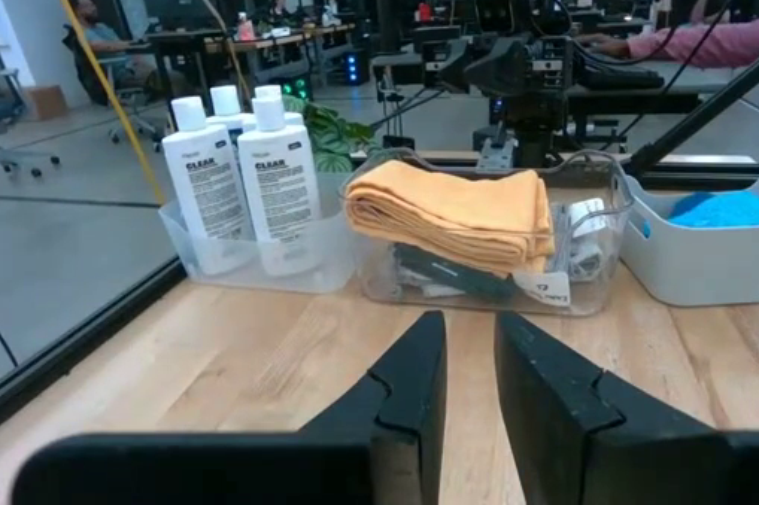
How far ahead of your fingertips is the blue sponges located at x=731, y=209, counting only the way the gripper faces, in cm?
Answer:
About 33.1 centimetres.
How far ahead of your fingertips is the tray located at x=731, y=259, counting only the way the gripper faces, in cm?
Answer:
About 27.9 centimetres.
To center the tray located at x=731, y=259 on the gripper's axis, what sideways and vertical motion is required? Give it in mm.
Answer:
The alignment correction needed for the tray located at x=731, y=259 in the gripper frame is 250 millimetres right and 97 millimetres down.
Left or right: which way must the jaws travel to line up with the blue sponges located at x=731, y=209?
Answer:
Should be right.
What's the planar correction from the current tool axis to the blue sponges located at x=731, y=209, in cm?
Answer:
The alignment correction needed for the blue sponges located at x=731, y=209 in the gripper's frame is 27.5 centimetres right and 6.8 centimetres down.
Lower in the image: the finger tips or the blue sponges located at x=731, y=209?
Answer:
In the image, the finger tips appear lower than the blue sponges located at x=731, y=209.
